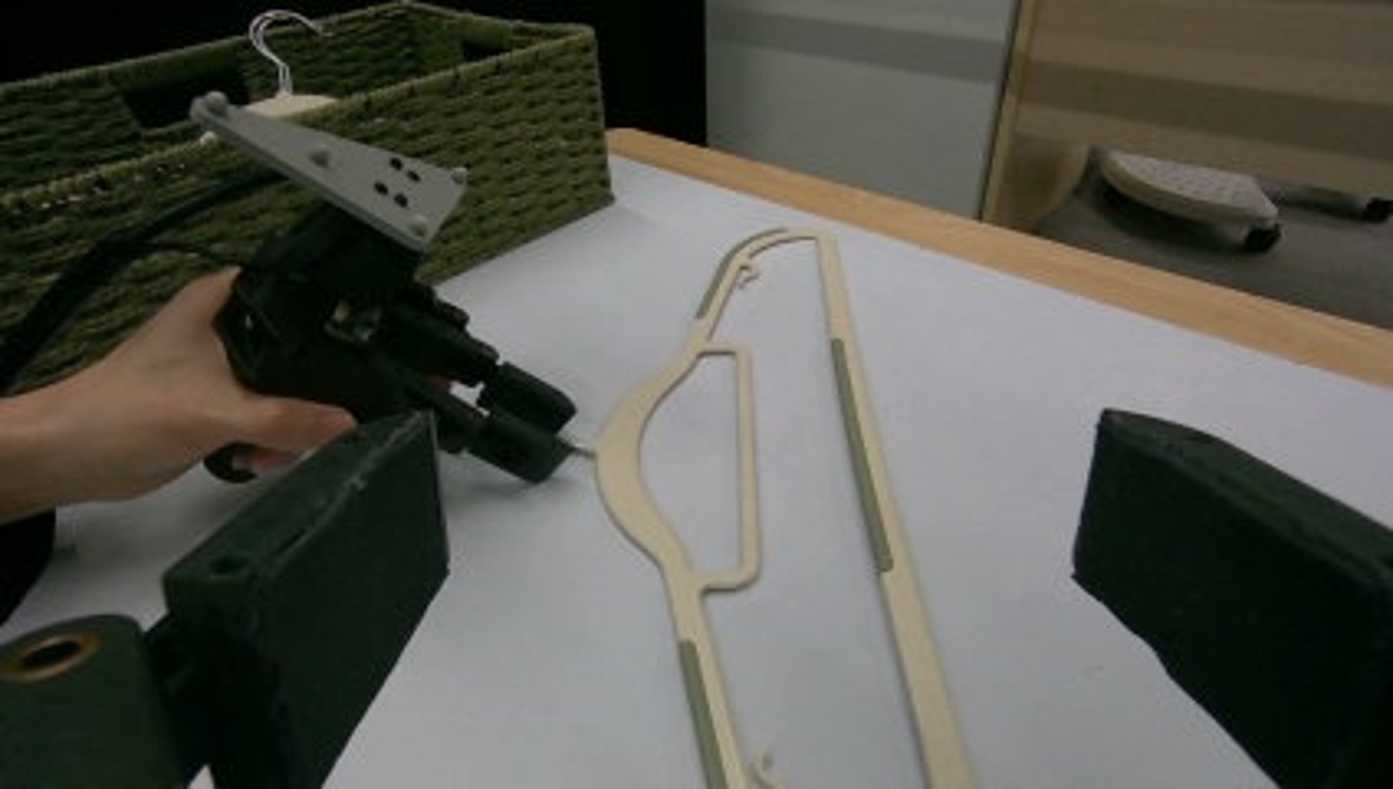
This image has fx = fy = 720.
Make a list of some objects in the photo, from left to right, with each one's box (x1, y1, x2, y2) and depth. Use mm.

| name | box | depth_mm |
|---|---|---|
| green woven basket | [0, 0, 614, 391] | 506 |
| beige clothes hanger | [595, 230, 972, 789] | 210 |

